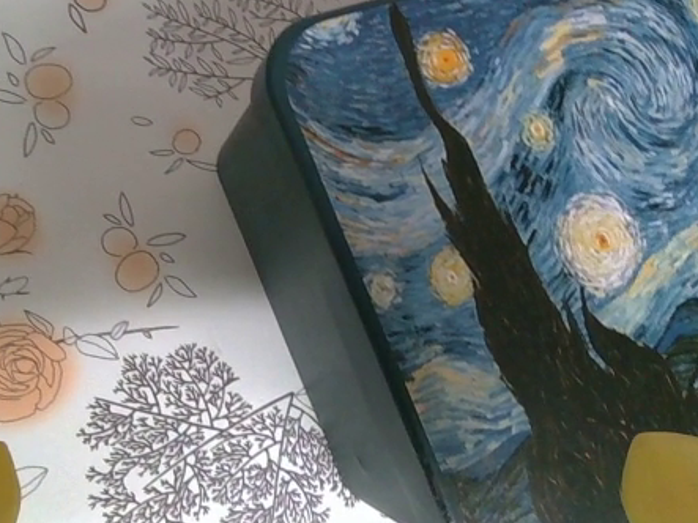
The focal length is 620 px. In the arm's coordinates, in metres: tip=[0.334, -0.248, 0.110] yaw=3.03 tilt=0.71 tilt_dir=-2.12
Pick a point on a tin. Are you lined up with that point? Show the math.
Tin: pixel (556, 224)
Spot straight below the gripper: (212, 413)
Offset right in the picture ≈ 0.062 m
Offset up in the picture ≈ 0.044 m
Picture right, in the arm's axes = (cos(yaw), sin(yaw)) = (cos(3.03), sin(3.03)) = (-0.994, 0.111)
Picture up, in the arm's axes = (-sin(yaw), cos(yaw)) = (-0.111, -0.994)
Move = offset right × picture right + offset up × picture up = 0.062 × (-0.994, 0.111) + 0.044 × (-0.111, -0.994) = (-0.067, -0.037) m
Goal = tip + move = (0.334, -0.248) + (-0.067, -0.037) = (0.267, -0.285) m
Length of the move = √((-0.067)² + (-0.037)²) = 0.077 m
Lined up (within 0.02 m)? 0.077 ≥ 0.02, so no
